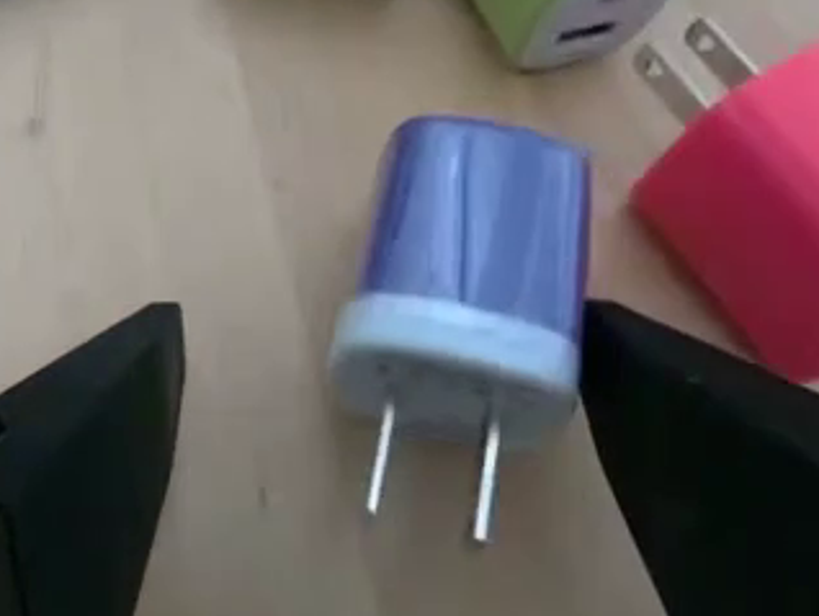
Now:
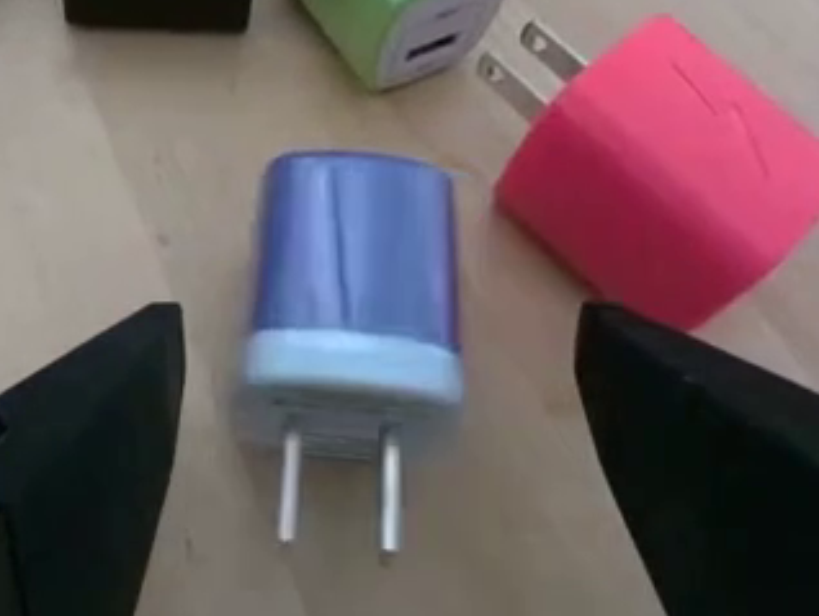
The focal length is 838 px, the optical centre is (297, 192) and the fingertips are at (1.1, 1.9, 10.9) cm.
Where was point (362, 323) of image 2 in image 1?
[478, 298]
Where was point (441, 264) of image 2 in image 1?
[569, 248]
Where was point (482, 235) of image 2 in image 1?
[612, 233]
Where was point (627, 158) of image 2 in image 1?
[791, 175]
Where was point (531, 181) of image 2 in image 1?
[675, 187]
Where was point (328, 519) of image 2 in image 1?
[416, 498]
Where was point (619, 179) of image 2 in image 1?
[778, 196]
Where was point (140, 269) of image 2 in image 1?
[252, 212]
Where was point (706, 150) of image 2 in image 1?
out of view
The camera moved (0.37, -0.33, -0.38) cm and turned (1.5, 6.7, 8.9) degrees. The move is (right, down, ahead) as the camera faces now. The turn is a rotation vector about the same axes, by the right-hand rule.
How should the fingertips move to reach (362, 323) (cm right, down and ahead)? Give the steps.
In image 1: (478, 298)
Lens distortion: small
Corrected for the turn = (478, 298) rotated by (-1.5, -6.7, -8.9) degrees = (394, 297)
Disparity in x = 394 - 362 = 32 px
Pixels from centre = 394 - 297 = 97 px
Depth = (focal length · move right - pixels from centre · move ahead) / disparity = (838 · 0.37 - 97 · (-0.38)) / 32 = (310.06 - (-36.86)) / 32 = 346.92 / 32 = 10.8 cm
Right of the camera = (x - centre x) · depth / focal length = (362 - 297) · 10.8 / 838 = 0.8 cm
Down from the camera = (y - centre y) · depth / focal length = (323 - 192) · 10.8 / 838 = 1.7 cm
From the fingertips = (right, down, depth) - fingertips = (0.8, 1.7, 10.8) - (1.1, 1.9, 10.9) = (-0.3, -0.2, -0.1) cm
Between the fingers? yes
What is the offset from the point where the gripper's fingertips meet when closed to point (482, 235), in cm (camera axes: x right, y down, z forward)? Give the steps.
In image 1: (612, 233)
Lens distortion: small
Corrected for the turn = (612, 233) rotated by (-1.5, -6.7, -8.9) degrees = (509, 213)
Disparity in x = 509 - 482 = 27 px
Pixels from centre = 509 - 297 = 212 px
Depth = (focal length · move right - pixels from centre · move ahead) / disparity = (838 · 0.37 - 212 · (-0.38)) / 27 = (310.06 - (-80.56)) / 27 = 390.62 / 27 = 14.5 cm
Right of the camera = (x - centre x) · depth / focal length = (482 - 297) · 14.5 / 838 = 3.2 cm
Down from the camera = (y - centre y) · depth / focal length = (235 - 192) · 14.5 / 838 = 0.7 cm
From the fingertips = (right, down, depth) - fingertips = (3.2, 0.7, 14.5) - (1.1, 1.9, 10.9) = (2.1, -1.2, 3.6) cm
Between the fingers? no
